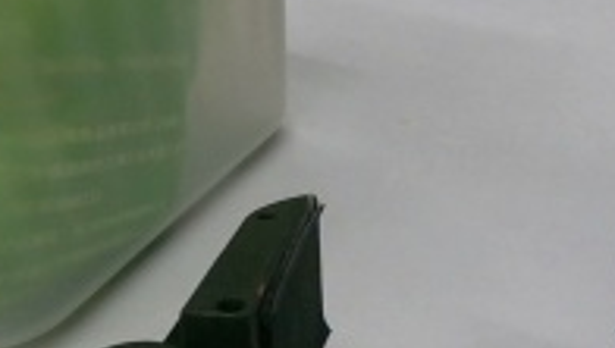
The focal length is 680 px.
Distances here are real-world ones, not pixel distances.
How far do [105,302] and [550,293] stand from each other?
0.114 m

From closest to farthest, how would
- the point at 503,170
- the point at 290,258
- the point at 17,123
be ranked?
the point at 290,258 → the point at 17,123 → the point at 503,170

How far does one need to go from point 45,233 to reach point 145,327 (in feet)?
0.112

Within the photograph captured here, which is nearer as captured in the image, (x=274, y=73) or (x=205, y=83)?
(x=205, y=83)

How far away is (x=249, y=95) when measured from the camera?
210 mm

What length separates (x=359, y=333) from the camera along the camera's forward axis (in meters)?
0.163

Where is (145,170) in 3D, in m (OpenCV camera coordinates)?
(-0.039, 0.000, 0.178)

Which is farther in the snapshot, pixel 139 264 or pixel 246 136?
pixel 246 136

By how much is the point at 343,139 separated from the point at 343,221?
1.71 inches

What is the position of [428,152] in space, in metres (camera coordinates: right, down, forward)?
(0.040, -0.007, 0.223)

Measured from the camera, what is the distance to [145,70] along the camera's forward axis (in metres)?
0.167

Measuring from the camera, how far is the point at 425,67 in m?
0.273

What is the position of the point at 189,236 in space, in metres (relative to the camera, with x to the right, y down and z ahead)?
(-0.032, 0.018, 0.199)

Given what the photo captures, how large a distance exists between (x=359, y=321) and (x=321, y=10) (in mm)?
196

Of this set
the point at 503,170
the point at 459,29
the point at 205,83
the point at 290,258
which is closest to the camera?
the point at 290,258

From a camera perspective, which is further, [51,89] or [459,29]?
[459,29]

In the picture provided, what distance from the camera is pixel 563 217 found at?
0.190 metres

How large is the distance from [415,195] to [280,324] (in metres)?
0.133

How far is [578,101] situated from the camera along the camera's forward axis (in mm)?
241

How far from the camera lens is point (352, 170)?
218mm

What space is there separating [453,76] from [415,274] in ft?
0.368

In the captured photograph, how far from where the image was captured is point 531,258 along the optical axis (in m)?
0.178

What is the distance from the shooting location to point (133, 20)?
0.159 m
